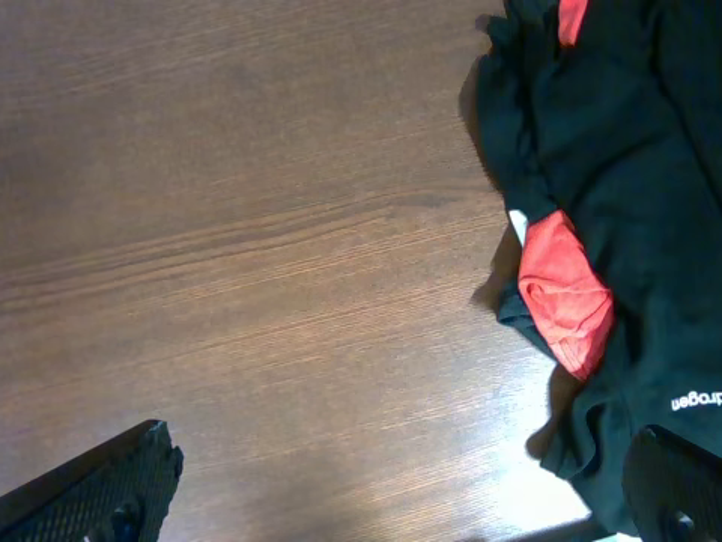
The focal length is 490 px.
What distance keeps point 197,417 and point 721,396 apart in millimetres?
445

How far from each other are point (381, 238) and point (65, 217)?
27.8cm

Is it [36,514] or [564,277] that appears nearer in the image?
[36,514]

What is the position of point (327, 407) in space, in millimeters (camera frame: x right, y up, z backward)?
(-29, -120, -435)

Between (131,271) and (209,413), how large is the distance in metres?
0.142

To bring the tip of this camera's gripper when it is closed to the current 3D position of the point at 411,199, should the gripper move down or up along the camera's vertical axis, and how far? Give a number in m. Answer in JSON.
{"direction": "up", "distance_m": 0.099}

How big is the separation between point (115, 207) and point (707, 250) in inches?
19.97

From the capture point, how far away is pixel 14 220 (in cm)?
44.9

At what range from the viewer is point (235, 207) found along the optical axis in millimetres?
441

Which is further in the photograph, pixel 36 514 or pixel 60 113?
pixel 60 113

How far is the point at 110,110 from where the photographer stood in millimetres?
448

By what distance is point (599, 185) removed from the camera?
0.395 m

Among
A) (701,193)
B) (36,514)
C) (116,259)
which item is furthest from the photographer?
(116,259)

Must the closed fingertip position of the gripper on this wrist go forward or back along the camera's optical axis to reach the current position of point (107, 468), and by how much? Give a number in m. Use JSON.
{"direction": "back", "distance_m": 0.017}

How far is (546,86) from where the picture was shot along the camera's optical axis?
39.1cm

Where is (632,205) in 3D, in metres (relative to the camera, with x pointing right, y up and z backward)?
(0.229, 0.055, -0.392)

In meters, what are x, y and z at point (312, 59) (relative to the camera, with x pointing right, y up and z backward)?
(-0.043, 0.190, -0.442)

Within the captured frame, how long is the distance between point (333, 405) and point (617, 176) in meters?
0.313

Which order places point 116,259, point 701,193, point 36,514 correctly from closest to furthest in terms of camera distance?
1. point 36,514
2. point 701,193
3. point 116,259

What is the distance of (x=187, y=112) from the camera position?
1.459 feet

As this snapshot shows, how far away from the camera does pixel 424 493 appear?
0.430 metres

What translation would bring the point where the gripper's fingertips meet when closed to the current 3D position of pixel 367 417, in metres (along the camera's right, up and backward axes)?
(0.000, -0.095, -0.338)

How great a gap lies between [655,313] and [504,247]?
0.441ft

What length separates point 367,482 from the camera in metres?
0.432

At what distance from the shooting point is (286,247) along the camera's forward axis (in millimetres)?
439

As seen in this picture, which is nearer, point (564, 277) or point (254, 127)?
point (564, 277)

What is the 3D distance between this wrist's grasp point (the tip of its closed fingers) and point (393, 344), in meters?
0.341
